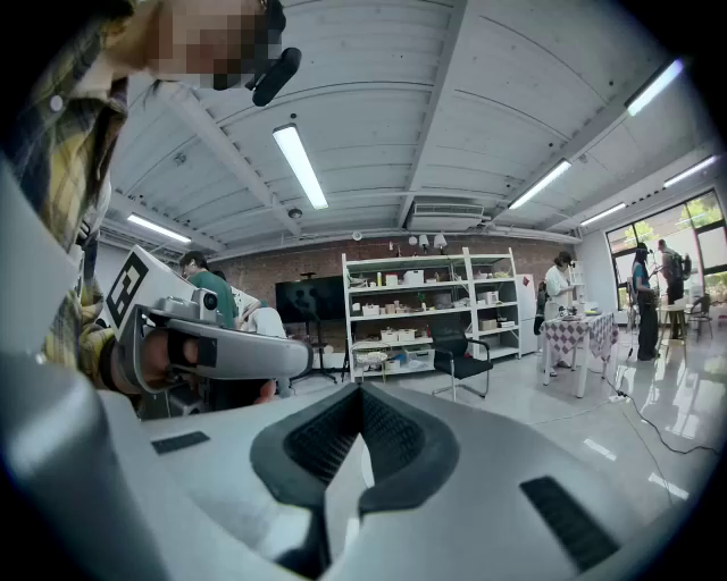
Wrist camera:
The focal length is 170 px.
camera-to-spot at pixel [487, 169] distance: 1.78 metres
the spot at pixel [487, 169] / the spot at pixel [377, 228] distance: 2.07 metres
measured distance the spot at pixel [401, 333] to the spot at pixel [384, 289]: 0.71 metres
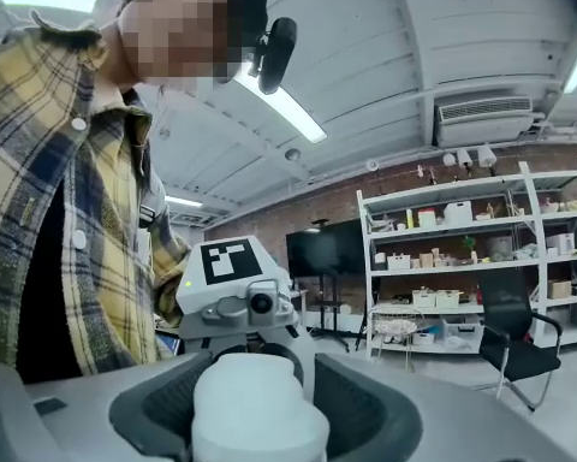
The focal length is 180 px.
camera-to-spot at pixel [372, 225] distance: 2.22 metres
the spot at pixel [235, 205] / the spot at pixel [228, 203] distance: 0.19 metres
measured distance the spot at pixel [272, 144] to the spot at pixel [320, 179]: 1.04 metres
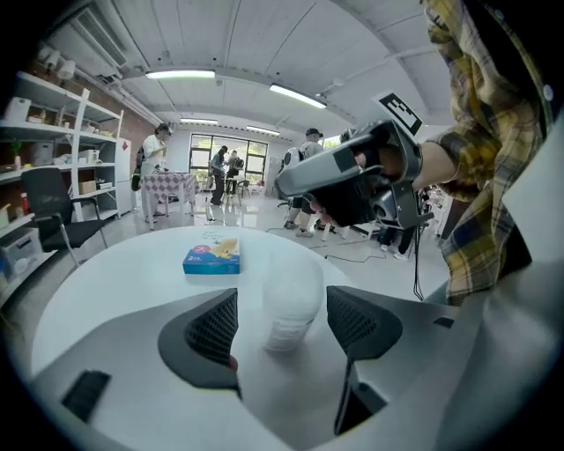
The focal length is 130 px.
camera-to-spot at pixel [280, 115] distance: 3.45 metres
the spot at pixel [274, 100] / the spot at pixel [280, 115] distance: 0.85 metres
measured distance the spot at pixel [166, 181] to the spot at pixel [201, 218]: 1.01 metres
